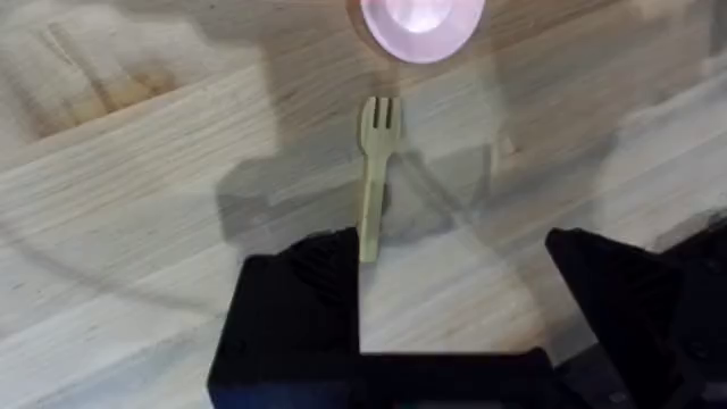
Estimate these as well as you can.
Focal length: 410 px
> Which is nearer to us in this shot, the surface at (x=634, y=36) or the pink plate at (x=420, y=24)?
The pink plate at (x=420, y=24)
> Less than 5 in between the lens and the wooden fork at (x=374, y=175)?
No
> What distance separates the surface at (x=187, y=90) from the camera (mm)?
224 mm
